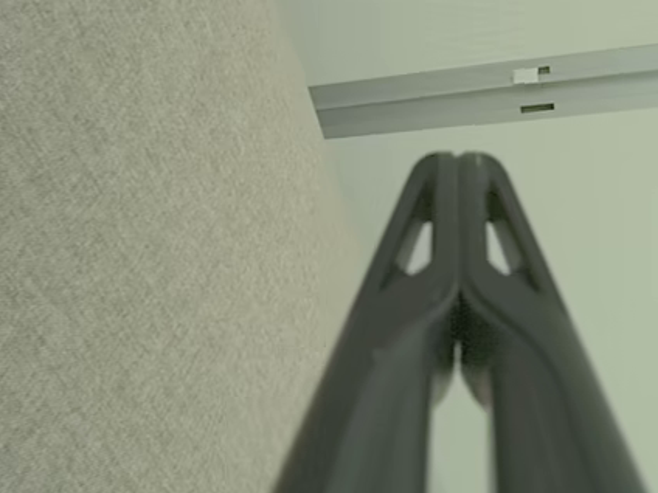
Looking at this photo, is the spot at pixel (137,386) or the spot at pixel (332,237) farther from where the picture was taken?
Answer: My answer is the spot at pixel (332,237).
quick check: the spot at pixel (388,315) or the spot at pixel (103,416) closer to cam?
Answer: It's the spot at pixel (388,315).
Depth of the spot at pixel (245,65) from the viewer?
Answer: I'd estimate 14 inches.
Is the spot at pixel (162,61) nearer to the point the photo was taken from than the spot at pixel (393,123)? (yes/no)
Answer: yes
